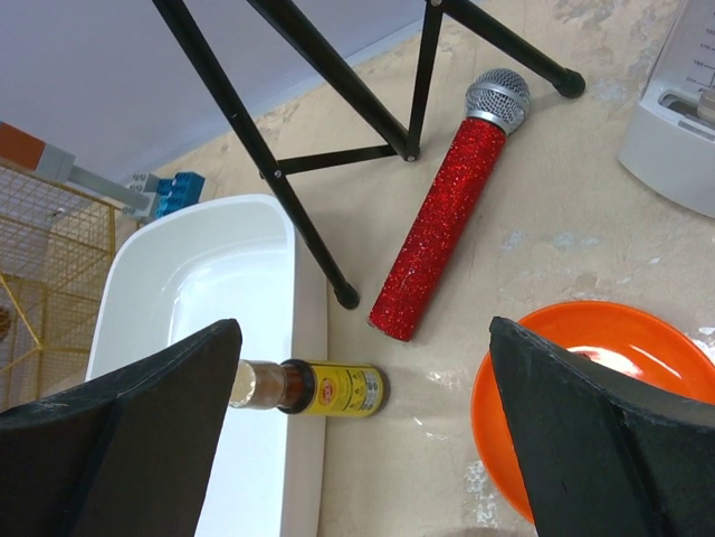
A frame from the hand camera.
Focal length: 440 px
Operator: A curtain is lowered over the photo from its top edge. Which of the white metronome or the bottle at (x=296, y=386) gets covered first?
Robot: The white metronome.
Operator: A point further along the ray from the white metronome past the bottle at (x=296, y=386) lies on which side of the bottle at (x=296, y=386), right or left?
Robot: Left.
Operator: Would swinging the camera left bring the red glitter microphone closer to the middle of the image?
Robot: No.
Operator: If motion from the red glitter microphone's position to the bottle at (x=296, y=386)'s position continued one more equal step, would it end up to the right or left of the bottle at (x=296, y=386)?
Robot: Left.
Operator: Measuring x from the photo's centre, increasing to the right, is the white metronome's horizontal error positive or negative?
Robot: Positive.
